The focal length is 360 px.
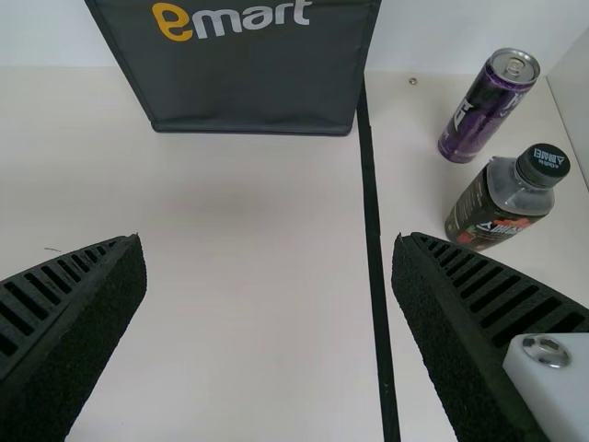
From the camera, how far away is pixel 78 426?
37.2cm

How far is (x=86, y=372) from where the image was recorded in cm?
7.9

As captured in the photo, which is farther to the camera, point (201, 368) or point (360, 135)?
point (360, 135)

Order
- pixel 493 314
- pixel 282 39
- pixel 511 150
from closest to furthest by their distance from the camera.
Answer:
pixel 493 314 < pixel 282 39 < pixel 511 150

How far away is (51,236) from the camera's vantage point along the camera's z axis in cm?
46.1

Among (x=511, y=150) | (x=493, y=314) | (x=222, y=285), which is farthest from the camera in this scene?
(x=511, y=150)

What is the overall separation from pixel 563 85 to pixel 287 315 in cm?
55.4

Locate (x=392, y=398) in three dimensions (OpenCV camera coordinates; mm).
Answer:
(106, 193, 389)

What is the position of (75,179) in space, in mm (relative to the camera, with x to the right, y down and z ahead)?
(-304, -57, 497)

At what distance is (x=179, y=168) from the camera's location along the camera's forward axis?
507 millimetres

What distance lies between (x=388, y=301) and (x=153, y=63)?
389 millimetres

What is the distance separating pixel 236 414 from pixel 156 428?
0.082 m

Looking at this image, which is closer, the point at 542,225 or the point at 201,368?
the point at 201,368

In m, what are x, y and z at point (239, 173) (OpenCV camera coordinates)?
(-0.077, -0.065, 0.505)

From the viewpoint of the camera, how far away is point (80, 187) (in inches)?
19.36

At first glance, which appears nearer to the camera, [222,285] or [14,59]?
[222,285]

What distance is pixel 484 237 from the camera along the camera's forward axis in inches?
16.16

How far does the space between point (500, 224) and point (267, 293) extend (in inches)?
10.58

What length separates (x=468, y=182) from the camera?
0.506 m

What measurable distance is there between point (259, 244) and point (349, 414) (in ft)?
0.716

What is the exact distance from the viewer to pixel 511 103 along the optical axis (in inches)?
16.10

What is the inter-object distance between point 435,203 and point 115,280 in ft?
1.526

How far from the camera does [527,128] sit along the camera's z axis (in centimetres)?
55.0
